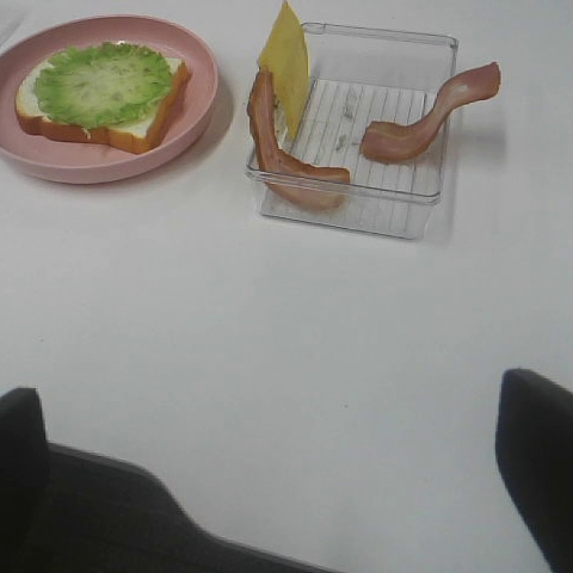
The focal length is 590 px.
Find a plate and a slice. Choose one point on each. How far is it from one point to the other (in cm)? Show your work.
Plate: pixel (41, 158), depth ≈ 47.7 cm
Slice: pixel (110, 94), depth ≈ 47.8 cm
Offset across the image ≈ 7.5 cm
Depth offset = 47.8 - 47.7 = 0.1 cm
Total distance = √(offset across the image² + depth offset²) = √(7.5² + 0.1²) = 7.5 cm
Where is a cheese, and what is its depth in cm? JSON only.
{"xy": [284, 53], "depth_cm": 45.1}
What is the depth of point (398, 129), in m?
0.462
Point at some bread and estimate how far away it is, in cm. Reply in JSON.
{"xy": [139, 136], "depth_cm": 46.1}
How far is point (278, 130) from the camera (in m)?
0.476
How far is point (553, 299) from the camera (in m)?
0.385
